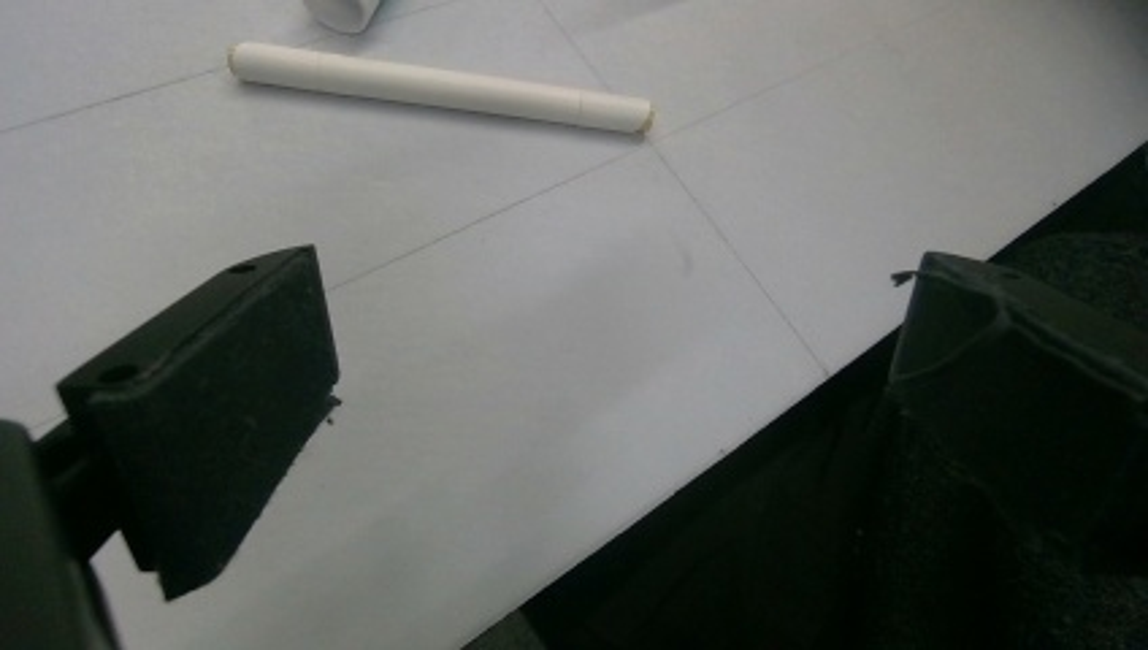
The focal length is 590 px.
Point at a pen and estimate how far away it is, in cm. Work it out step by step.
Location: (442, 90)
Edges: (227, 59), (650, 120)
Apparent span = sqrt((650 - 227)**2 + (120 - 59)**2) = 427 px
Real span ~ 14.6 cm
Depth = focal length * real span / apparent span = 590 * 14.6 / 427 = 20.2 cm
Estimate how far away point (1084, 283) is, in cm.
23.4
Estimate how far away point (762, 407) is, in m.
0.193
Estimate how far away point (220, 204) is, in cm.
18.2
